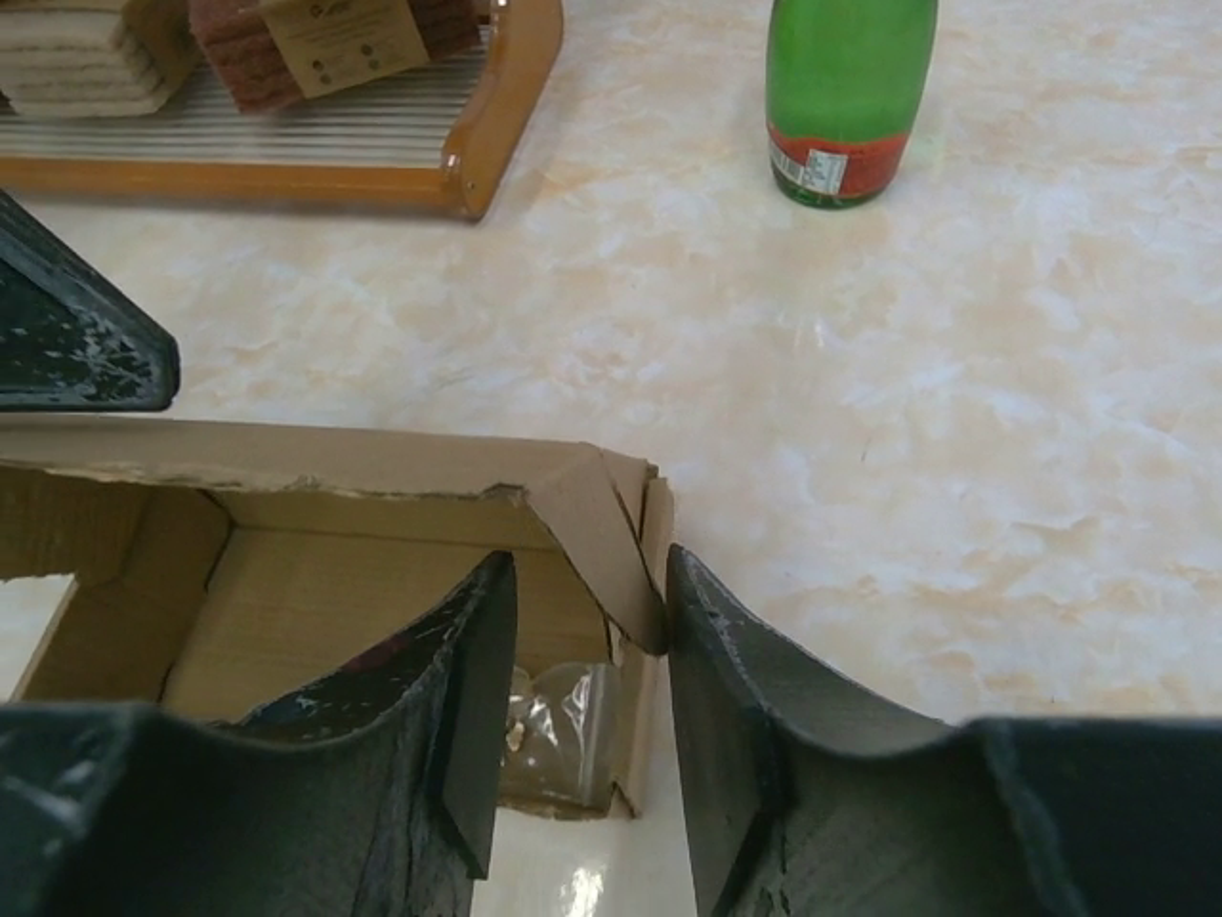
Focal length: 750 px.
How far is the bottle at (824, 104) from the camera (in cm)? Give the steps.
Actual size ~ 6.4 cm
Edge pixels: (768, 104), (919, 104)
Size in the image = 919 - 768 = 151 px
Depth = focal length * actual size / size in the image = 750 * 6.4 / 151 = 31.8 cm
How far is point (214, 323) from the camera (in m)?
0.369
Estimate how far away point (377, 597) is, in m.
0.275
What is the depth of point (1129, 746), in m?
0.033
